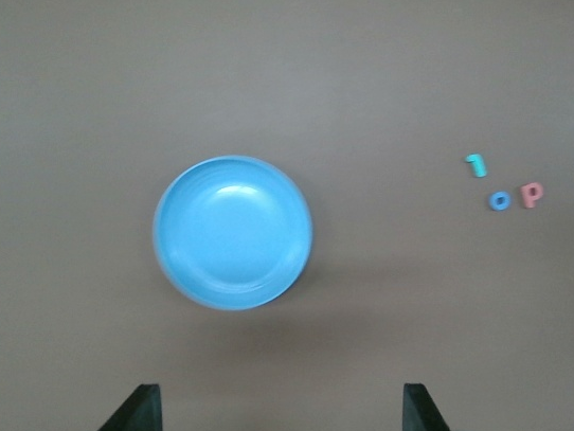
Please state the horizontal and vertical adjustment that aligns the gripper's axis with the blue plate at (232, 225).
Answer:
9.1 cm left, 4.5 cm up
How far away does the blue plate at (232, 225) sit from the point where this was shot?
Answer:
54.0 cm
